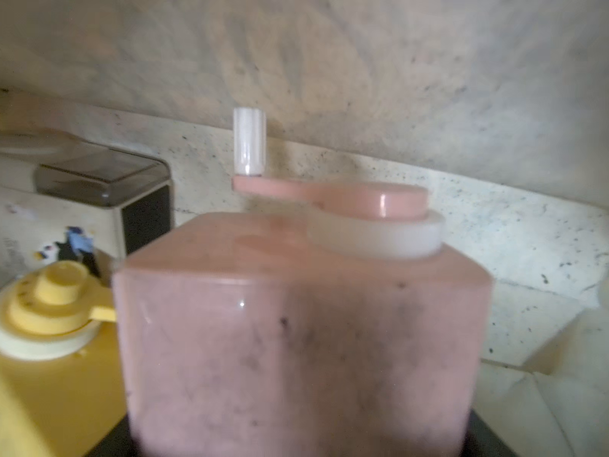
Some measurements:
(1) What's the distance to the point at <186, 209> from the camera position (inches)? A rough figure will do. Number only.
Solution: 5
(2) how far is the point at <72, 360> from the point at <512, 425> in real life
I need it in inches. A rough figure will do. Number only.
Solution: 8
(3) Which sits further from the lens, the point at <135, 137> or the point at <21, 283>?
Solution: point at <135, 137>
